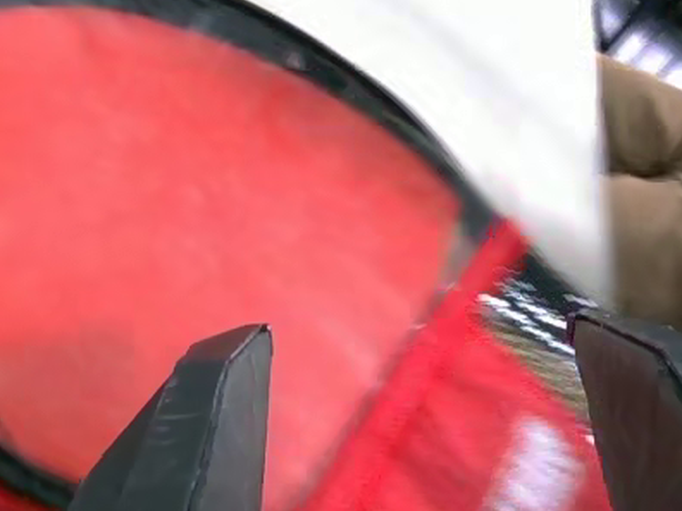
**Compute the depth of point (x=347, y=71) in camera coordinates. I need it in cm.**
23.9 cm

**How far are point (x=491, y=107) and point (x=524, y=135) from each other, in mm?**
22 mm

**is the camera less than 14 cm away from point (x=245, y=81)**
Nope

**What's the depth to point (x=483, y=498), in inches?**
6.4 in

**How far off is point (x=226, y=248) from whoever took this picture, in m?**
0.174 m

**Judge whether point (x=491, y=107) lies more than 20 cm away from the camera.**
Yep

